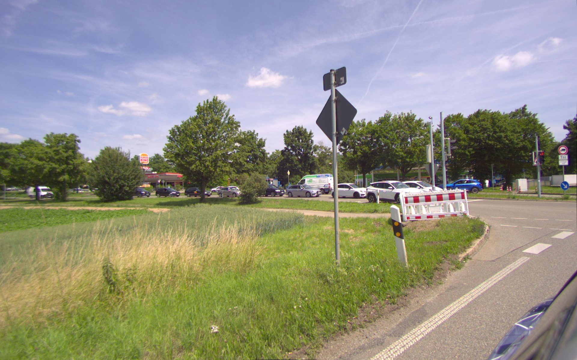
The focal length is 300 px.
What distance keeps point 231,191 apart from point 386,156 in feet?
76.3

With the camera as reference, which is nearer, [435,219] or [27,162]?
[435,219]

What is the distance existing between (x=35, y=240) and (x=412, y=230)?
543 inches

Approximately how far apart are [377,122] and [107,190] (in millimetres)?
40465

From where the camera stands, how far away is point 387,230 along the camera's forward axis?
10494mm

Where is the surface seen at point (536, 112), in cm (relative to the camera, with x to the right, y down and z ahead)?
(3697, -900, 4372)

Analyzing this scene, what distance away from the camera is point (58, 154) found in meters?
39.2

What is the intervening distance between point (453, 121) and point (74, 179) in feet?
182

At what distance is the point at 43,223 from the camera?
1819 centimetres

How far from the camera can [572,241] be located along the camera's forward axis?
7087 millimetres

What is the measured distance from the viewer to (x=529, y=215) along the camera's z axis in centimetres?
1269

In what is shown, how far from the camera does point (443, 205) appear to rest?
1299 cm

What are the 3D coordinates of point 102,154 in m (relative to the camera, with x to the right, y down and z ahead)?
(-23.67, -2.81, 38.72)

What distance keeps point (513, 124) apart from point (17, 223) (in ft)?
182

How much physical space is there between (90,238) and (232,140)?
64.2ft

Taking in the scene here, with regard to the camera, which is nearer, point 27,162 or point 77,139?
point 27,162

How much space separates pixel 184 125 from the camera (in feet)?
104

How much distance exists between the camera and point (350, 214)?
672 inches

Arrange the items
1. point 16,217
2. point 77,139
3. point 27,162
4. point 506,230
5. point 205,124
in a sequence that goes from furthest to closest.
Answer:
point 77,139 → point 27,162 → point 205,124 → point 16,217 → point 506,230

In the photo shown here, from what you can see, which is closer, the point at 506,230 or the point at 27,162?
the point at 506,230

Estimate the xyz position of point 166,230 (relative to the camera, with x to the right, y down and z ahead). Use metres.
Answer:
(-4.58, 2.03, 11.58)

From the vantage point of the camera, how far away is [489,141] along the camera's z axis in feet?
136

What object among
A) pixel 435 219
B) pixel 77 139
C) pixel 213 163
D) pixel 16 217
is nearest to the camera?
pixel 435 219
